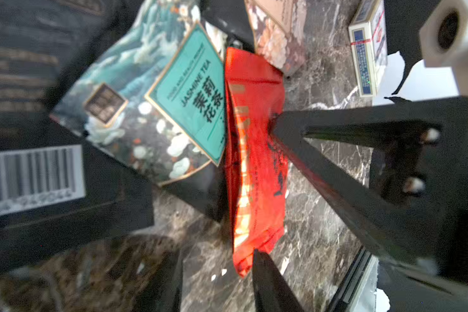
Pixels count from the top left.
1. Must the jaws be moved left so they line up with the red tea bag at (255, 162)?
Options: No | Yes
No
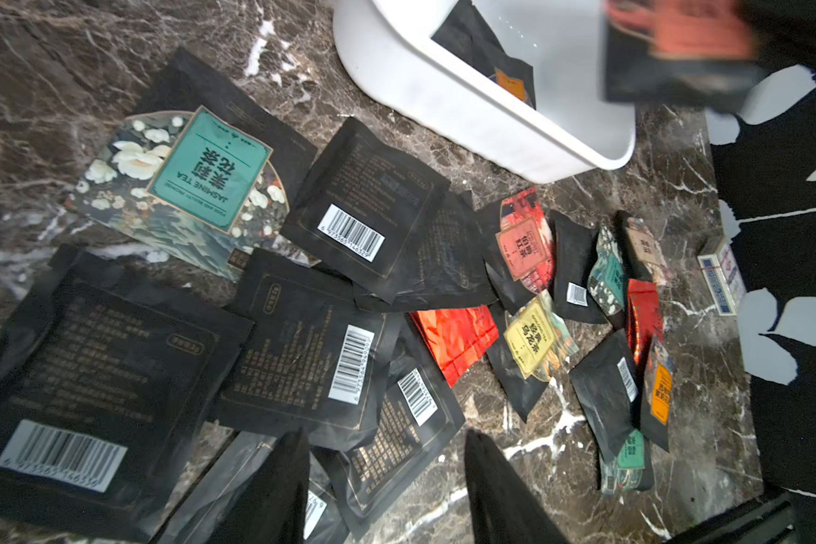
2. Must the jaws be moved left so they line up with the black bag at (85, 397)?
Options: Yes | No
Yes
